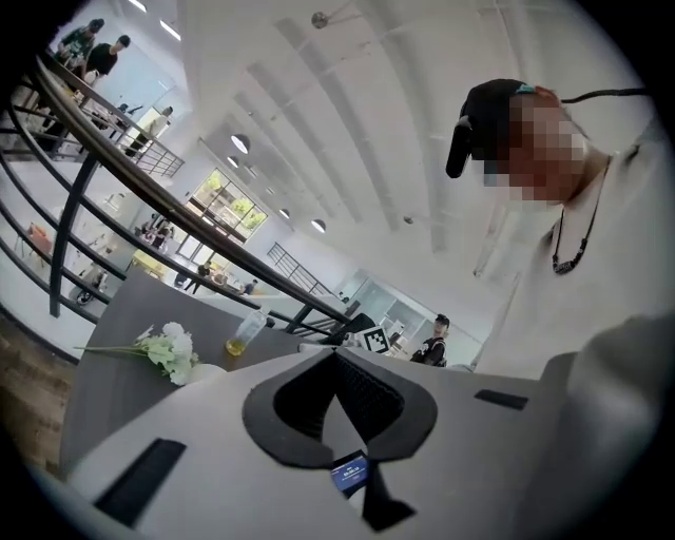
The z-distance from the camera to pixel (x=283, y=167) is 493 centimetres.
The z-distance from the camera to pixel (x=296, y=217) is 720 centimetres.
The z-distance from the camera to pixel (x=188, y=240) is 514 centimetres.
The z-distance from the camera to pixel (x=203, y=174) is 466 centimetres.
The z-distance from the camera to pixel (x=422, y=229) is 361 centimetres.
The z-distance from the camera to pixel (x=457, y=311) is 293 centimetres.
